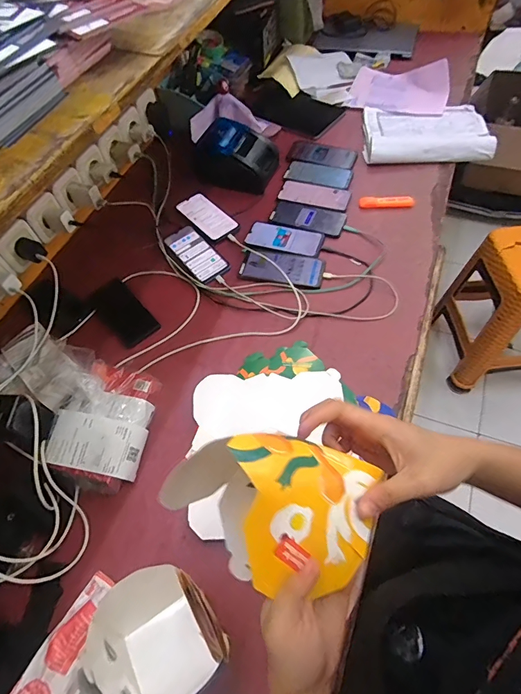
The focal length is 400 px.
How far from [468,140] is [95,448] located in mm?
1119

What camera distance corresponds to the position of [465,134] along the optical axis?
40.64 inches

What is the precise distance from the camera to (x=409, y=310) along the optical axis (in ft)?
2.500

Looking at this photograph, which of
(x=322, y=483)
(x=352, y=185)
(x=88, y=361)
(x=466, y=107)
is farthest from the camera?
(x=466, y=107)

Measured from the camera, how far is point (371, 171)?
3.252 feet

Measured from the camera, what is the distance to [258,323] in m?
0.749

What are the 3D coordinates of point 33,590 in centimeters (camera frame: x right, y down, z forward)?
(-30.6, 32.9, 53.6)

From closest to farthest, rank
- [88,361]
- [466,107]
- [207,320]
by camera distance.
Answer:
[88,361], [207,320], [466,107]

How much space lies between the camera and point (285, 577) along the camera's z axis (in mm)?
265

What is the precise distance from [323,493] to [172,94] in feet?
3.748

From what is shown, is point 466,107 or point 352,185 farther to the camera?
point 466,107

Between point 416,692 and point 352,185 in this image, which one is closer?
point 416,692

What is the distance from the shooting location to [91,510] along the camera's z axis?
60.5 centimetres

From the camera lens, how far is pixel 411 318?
755 mm

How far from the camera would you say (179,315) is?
791mm

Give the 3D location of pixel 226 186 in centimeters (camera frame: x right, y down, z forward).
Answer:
(-8.5, -40.5, 100.3)

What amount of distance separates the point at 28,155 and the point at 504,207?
219.8cm

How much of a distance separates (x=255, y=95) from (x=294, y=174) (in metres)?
0.409

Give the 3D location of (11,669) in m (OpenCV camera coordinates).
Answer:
(-0.306, 0.396, 0.488)

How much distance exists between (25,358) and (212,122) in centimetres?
77.1

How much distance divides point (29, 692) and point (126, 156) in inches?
38.36

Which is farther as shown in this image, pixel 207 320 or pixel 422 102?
pixel 422 102

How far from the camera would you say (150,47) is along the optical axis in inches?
19.00
